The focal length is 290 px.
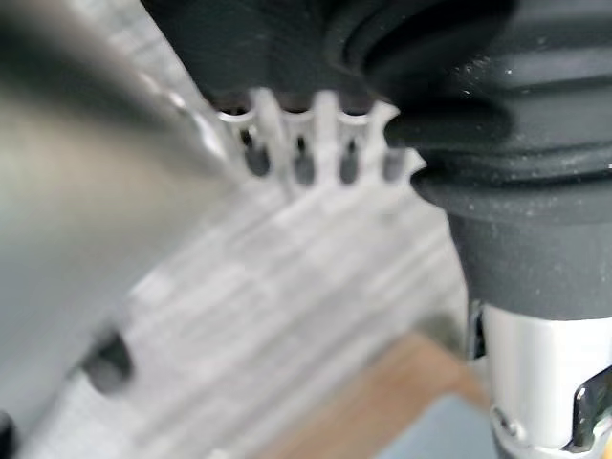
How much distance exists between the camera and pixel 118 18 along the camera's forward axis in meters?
0.452

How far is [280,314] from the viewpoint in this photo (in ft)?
1.907

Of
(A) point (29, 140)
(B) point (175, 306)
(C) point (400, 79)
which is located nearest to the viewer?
(C) point (400, 79)

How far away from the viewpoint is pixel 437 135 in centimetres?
6.5

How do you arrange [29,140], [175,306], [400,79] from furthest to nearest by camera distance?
[175,306] → [29,140] → [400,79]

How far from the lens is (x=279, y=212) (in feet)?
1.822

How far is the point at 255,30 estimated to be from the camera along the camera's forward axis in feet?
0.220

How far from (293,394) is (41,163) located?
2.018ft

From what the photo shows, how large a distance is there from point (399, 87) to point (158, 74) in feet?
1.790

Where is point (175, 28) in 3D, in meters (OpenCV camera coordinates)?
(-0.035, -0.052, 0.072)

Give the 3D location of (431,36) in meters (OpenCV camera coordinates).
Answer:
(0.020, -0.034, 0.049)

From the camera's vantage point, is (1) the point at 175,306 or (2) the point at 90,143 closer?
(2) the point at 90,143

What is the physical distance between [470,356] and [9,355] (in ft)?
0.664

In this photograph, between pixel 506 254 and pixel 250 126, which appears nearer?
pixel 506 254

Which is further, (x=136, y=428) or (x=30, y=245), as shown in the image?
(x=136, y=428)

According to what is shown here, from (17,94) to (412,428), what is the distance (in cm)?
56.2

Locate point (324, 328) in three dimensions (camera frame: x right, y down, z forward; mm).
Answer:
(20, 191, 614)

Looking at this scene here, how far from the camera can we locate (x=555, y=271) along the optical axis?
2.45 inches

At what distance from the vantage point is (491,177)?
6.2cm

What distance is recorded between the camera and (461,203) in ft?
0.225

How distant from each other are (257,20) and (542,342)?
0.108 meters

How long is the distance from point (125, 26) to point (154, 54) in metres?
0.055

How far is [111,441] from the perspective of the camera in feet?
1.712
